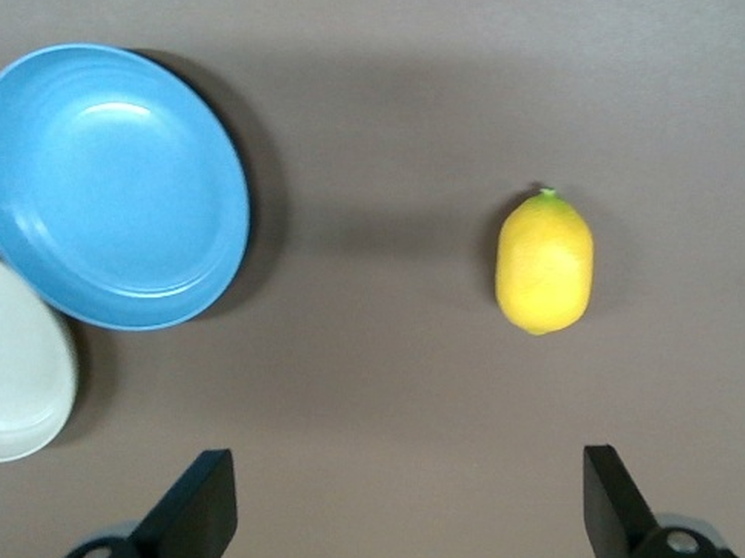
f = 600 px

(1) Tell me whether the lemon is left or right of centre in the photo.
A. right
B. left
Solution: A.
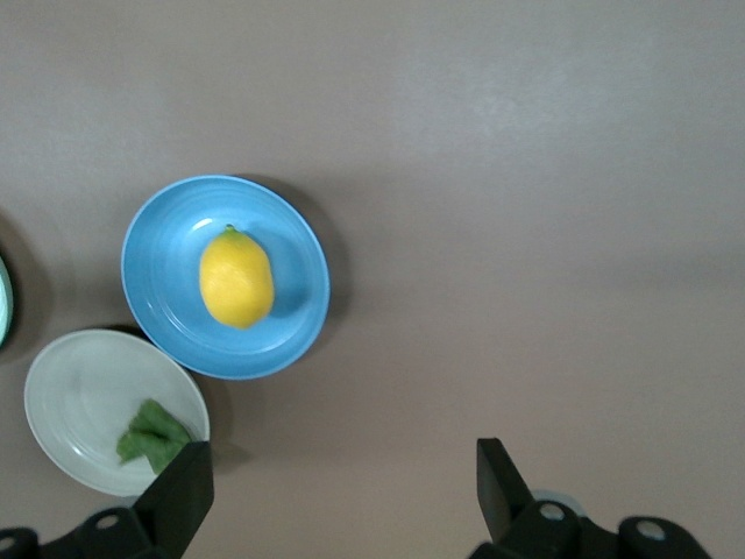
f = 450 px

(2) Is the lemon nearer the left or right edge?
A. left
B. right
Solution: A.
